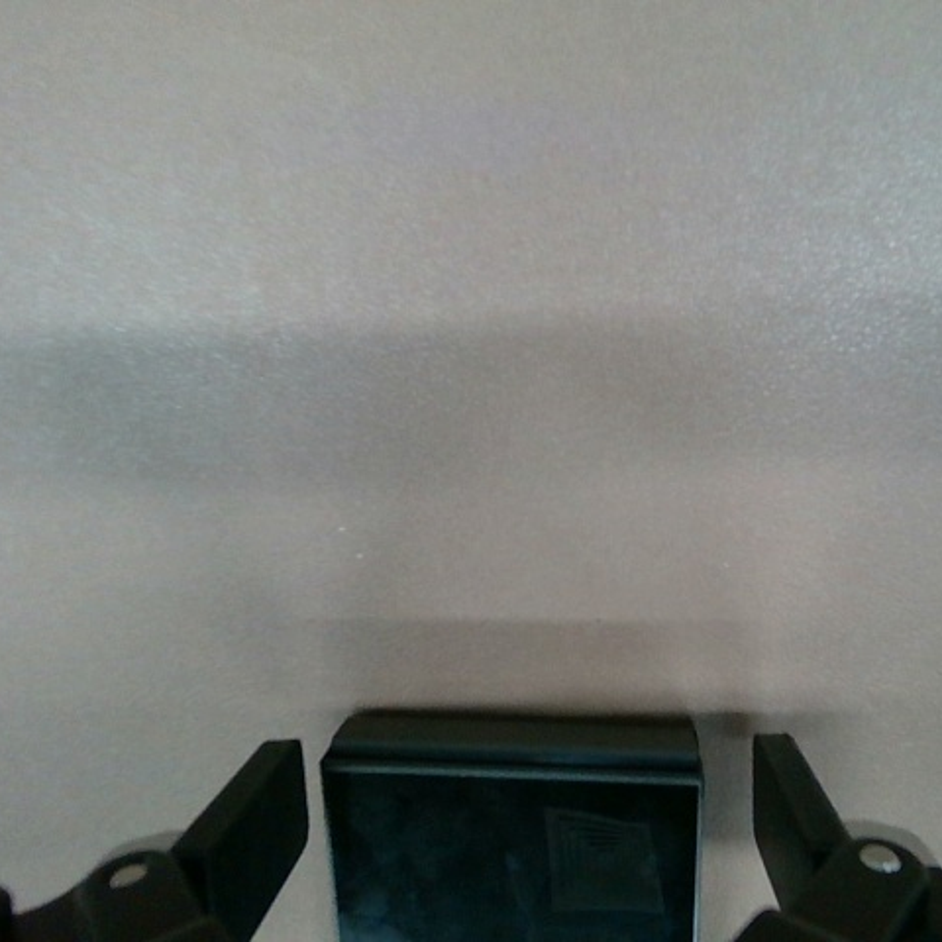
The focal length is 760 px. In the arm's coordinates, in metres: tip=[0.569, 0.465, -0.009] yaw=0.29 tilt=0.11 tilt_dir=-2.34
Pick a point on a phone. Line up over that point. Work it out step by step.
Phone: at (511, 825)
Spot straight below the gripper: (529, 750)
Gap right in the image ≈ 0.000 m
Gap up in the image ≈ -0.001 m
Image right, in the arm's axes = (cos(yaw), sin(yaw)) = (cos(0.29), sin(0.29)) = (0.958, 0.286)
Image up, in the arm's axes = (-sin(yaw), cos(yaw)) = (-0.286, 0.958)
Move = gap right * image right + gap up * image up = 0.000 * (0.958, 0.286) + (-0.001) * (-0.286, 0.958) = (0.000, -0.001) m
Goal = tip + move = (0.569, 0.465) + (0.000, -0.001) = (0.569, 0.464) m
Length of the move = sqrt(0.000^2 + (-0.001)^2) = 0.001 m
Lined up before moving (within 0.02 m)? 0.001 < 0.02, so yes
